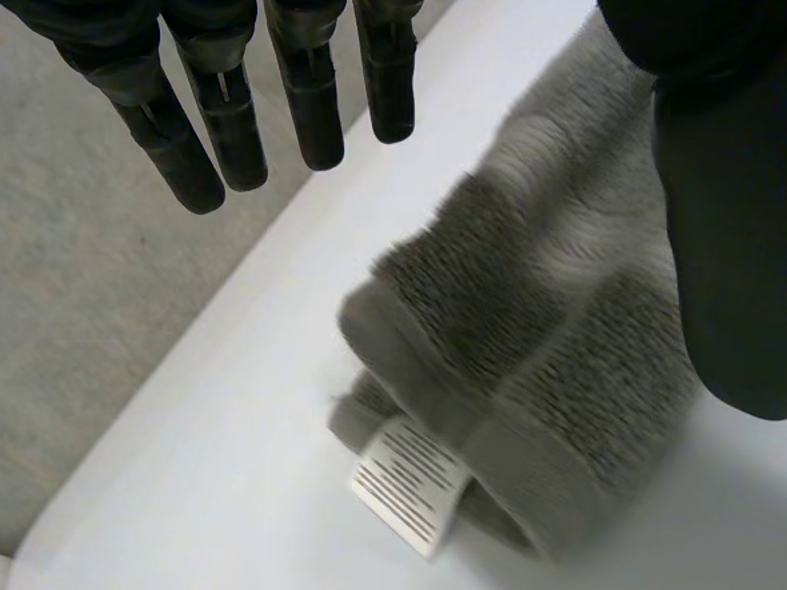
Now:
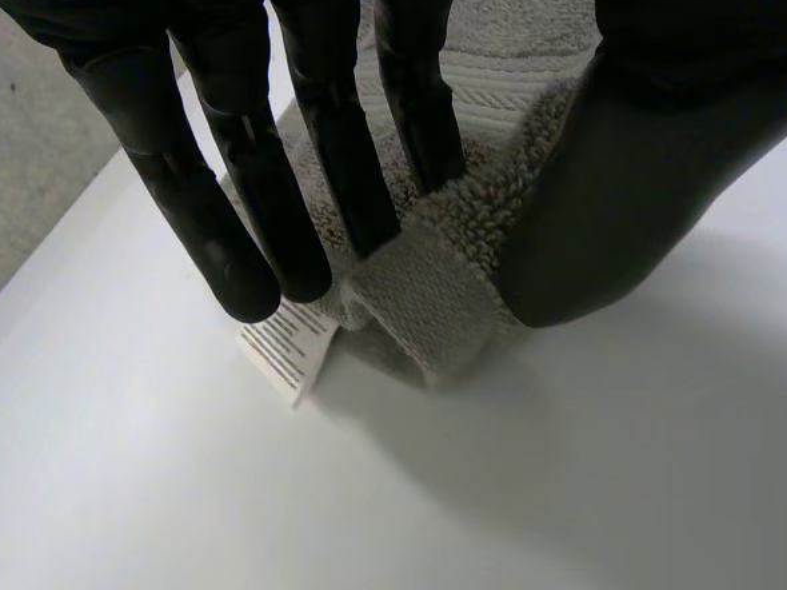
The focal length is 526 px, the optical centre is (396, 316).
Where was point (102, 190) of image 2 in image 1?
[210, 323]
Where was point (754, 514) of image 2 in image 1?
out of view
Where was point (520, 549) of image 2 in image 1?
out of view
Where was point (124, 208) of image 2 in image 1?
[234, 345]
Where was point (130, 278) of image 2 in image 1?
[244, 418]
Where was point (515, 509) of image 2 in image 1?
out of view
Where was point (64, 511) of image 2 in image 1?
out of view
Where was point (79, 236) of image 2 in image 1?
[192, 369]
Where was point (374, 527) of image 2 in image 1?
out of view
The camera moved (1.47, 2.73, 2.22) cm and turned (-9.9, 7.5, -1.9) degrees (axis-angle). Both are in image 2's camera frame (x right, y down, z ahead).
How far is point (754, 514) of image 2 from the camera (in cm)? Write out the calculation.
Same point in image 1: out of view, so can't triangulate
Depth ~ 12.2 cm
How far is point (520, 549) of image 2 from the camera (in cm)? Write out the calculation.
Same point in image 1: out of view, so can't triangulate
Depth ~ 13.9 cm
